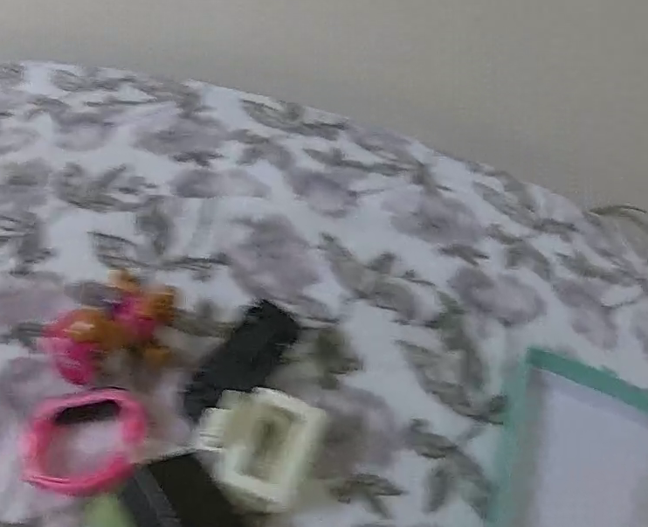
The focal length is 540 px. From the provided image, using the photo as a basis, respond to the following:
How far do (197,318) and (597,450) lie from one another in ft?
0.835

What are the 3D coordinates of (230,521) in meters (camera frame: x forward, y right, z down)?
(0.203, -0.039, 0.106)

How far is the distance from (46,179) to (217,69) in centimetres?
21.6

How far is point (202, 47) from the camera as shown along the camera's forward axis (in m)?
0.503

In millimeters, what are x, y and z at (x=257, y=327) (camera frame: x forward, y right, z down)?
(270, -34, 32)

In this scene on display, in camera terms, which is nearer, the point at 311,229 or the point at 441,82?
the point at 311,229

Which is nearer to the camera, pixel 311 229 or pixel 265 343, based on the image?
pixel 265 343

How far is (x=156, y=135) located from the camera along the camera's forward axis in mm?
424

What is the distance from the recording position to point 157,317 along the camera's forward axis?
286 mm

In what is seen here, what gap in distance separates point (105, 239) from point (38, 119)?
189mm

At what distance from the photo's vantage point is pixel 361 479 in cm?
25.3

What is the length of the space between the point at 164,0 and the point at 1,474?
450 millimetres

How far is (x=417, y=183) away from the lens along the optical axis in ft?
1.398

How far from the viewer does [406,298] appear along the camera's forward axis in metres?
0.339

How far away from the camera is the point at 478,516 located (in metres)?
0.248

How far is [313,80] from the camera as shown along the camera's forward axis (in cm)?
49.9

